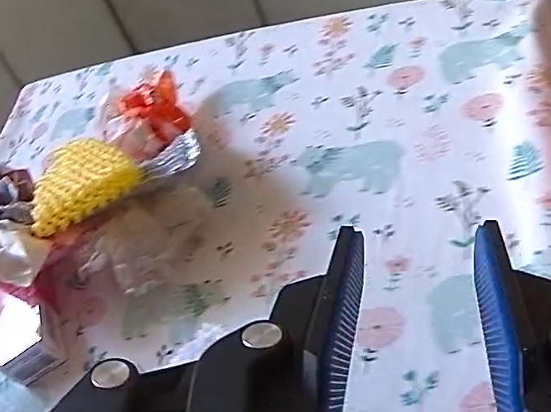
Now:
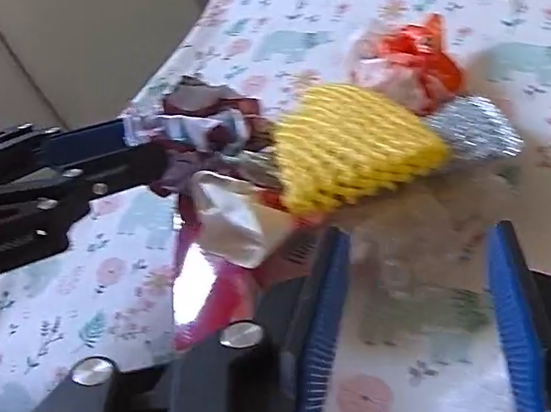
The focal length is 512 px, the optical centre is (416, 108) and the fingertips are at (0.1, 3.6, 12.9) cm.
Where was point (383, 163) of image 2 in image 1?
[91, 188]
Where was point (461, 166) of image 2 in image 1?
[160, 184]
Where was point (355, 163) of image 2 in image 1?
[74, 191]
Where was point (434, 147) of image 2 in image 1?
[127, 169]
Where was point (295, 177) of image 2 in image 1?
[38, 210]
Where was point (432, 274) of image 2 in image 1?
[150, 271]
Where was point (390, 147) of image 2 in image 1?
[96, 175]
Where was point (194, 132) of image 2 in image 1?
out of view
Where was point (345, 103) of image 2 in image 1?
[76, 152]
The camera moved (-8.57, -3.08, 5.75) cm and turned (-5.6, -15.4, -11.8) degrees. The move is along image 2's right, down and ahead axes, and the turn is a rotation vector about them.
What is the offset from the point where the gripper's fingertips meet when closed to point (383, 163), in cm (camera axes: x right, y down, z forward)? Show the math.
In image 1: (91, 188)
Lens distortion: too large to triangulate
Estimated depth ≈ 18.9 cm
Right of the camera = (x − centre x) × depth ÷ focal length = (383 − 416) × 18.9 ÷ 512 = -1.2 cm
Down from the camera = (y − centre y) × depth ÷ focal length = (163 − 108) × 18.9 ÷ 512 = 2.0 cm
From the fingertips = (right, down, depth) − fingertips = (-1.2, 2.0, 18.9) − (0.1, 3.6, 12.9) = (-1.3, -1.6, 6.0) cm
If I closed now, would that point be between the fingertips? no
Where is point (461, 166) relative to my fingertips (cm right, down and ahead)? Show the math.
In image 1: (160, 184)
Lens distortion: too large to triangulate
Estimated depth ≈ 21.3 cm
Right of the camera = (x − centre x) × depth ÷ focal length = (461 − 416) × 21.3 ÷ 512 = 1.9 cm
Down from the camera = (y − centre y) × depth ÷ focal length = (166 − 108) × 21.3 ÷ 512 = 2.4 cm
From the fingertips = (right, down, depth) − fingertips = (1.9, 2.4, 21.3) − (0.1, 3.6, 12.9) = (1.8, -1.2, 8.4) cm
If I closed now, would that point be between the fingertips? no
